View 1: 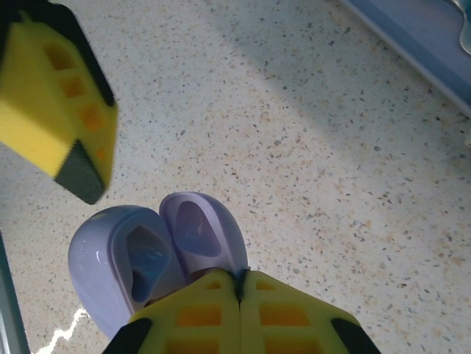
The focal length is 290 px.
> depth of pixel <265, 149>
about 204 millimeters
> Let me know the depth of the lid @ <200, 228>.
about 88 millimeters
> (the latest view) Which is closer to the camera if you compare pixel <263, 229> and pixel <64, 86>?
pixel <64, 86>
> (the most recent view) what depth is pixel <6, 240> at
about 363 millimeters
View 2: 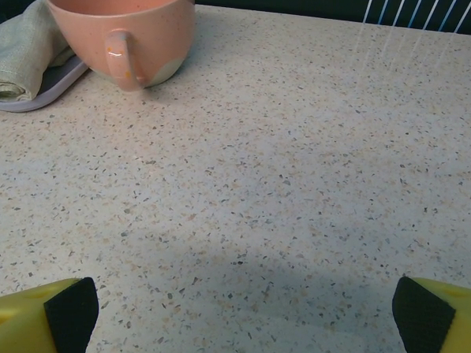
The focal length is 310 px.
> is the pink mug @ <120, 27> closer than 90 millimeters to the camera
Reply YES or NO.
NO
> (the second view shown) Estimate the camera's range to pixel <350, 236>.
about 192 millimeters
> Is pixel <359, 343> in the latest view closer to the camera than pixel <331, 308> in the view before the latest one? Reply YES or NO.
NO
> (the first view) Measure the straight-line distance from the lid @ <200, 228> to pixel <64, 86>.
about 71 millimeters
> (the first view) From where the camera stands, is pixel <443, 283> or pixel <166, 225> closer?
pixel <166, 225>
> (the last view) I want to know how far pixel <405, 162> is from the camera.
about 231 millimeters
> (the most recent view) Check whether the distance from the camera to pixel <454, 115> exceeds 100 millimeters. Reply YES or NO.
YES
